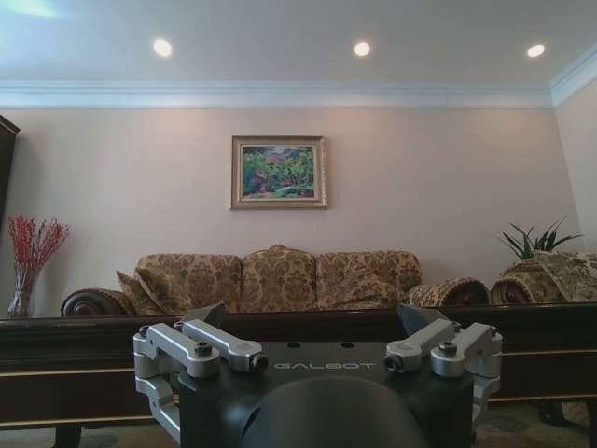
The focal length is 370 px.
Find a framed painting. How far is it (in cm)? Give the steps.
Pixel: (278, 172)
Edge pixels: (232, 172), (326, 172)
Apparent span = 326 - 232 = 94 px
Physical span ≈ 73.7 cm
Distance from the camera = focal length × physical span / apparent span = 370 × 73.7 / 94 = 290.1 cm
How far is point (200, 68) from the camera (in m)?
2.87
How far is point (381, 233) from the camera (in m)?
2.82
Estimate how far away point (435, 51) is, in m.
2.75
